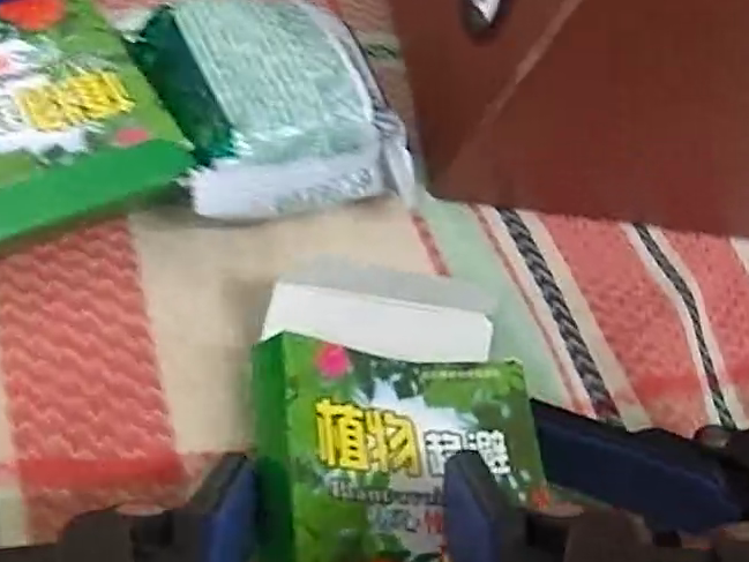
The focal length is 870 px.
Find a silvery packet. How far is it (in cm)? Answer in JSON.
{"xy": [289, 110], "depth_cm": 18.6}
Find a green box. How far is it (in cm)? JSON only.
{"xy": [369, 456], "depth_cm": 15.2}
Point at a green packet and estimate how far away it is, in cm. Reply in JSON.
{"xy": [23, 133], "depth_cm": 16.7}
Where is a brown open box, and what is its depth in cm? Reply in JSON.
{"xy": [716, 87], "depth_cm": 19.4}
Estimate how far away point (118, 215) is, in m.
0.173
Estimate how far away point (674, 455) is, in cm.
16.9
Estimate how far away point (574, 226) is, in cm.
24.0
